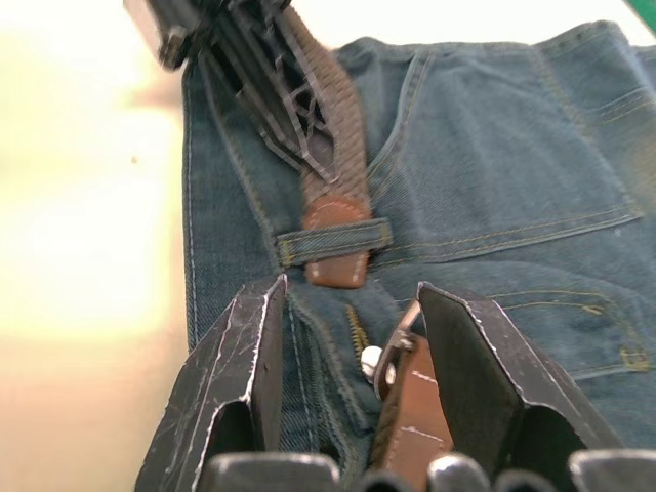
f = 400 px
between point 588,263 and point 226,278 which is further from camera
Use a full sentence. Comparing point 226,278 and point 588,263, the more distant object is point 588,263.
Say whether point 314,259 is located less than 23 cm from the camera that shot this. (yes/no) yes
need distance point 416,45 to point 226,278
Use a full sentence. Point 226,278 lies at a distance from point 416,45 of about 20.1 cm.
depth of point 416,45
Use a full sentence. From the lens, point 416,45 is about 26.1 cm away.
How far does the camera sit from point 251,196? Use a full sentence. The z-distance from the camera to point 251,196 is 17.7 cm.
